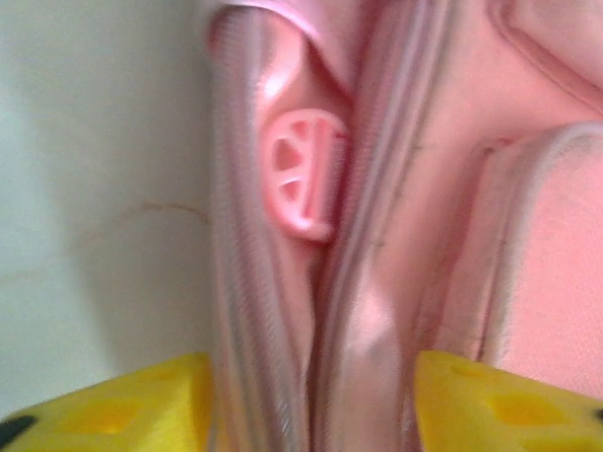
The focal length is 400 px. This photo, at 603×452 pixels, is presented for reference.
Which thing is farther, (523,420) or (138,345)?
(138,345)

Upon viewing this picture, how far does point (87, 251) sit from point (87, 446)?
0.057 meters

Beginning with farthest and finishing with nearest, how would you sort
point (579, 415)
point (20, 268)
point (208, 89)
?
point (208, 89), point (20, 268), point (579, 415)

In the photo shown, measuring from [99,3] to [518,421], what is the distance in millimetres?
133

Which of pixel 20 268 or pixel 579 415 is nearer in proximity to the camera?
pixel 579 415

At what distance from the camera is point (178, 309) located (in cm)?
12.1

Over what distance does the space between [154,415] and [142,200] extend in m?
0.064

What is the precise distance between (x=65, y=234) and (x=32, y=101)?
3.2 cm

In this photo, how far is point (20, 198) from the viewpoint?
3.69 inches

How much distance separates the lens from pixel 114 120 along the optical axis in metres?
0.105

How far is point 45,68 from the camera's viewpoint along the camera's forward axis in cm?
9.5

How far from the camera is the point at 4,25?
8.9cm

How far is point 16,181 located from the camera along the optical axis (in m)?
0.093

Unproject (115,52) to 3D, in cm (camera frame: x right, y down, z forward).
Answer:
(-4.9, -4.6, 10.4)

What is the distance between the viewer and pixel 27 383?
3.84 inches

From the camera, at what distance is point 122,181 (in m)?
0.108

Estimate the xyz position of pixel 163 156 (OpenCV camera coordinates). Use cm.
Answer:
(-3.9, -2.0, 11.5)
